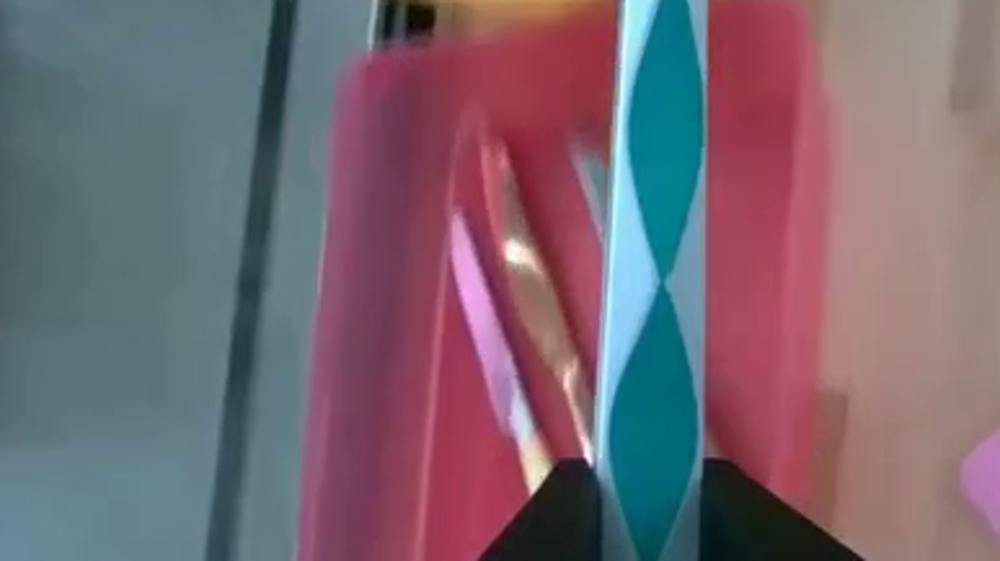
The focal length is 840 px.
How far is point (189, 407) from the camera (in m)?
1.823
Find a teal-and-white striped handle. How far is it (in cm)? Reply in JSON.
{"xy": [652, 267], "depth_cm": 10.0}
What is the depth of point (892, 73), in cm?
29.0
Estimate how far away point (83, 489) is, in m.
2.001
